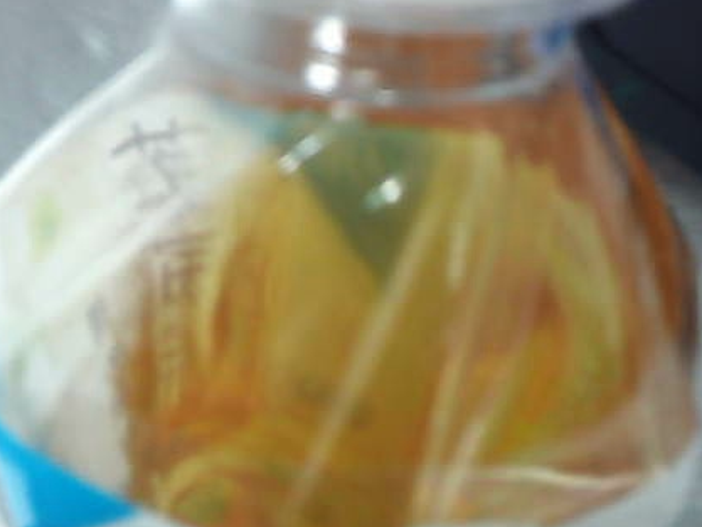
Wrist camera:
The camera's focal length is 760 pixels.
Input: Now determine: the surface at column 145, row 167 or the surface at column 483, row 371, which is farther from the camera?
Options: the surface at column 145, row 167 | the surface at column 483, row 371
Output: the surface at column 145, row 167
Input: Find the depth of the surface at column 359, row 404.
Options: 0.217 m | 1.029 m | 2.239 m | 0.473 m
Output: 0.217 m
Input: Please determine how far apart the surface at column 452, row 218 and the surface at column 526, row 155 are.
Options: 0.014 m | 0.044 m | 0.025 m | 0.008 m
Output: 0.025 m
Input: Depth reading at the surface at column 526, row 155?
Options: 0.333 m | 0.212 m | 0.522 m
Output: 0.212 m
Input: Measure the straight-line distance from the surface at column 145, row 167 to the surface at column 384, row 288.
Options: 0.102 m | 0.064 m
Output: 0.102 m
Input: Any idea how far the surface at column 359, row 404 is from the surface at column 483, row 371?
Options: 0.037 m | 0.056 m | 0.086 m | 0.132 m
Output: 0.037 m
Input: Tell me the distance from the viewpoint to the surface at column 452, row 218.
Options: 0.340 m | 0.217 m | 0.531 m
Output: 0.217 m
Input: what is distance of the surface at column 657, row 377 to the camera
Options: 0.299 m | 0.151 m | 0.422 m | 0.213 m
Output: 0.213 m
